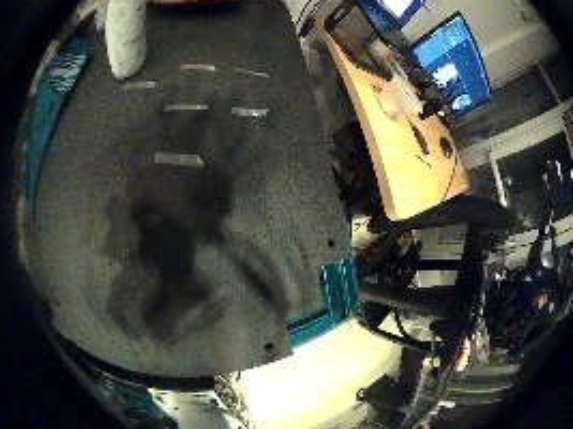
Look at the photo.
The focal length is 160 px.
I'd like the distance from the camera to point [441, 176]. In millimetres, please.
That's 407 mm.

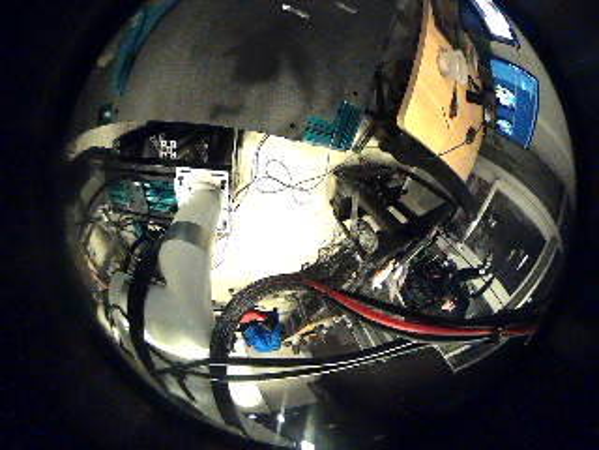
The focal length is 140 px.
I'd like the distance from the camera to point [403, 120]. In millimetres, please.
That's 306 mm.

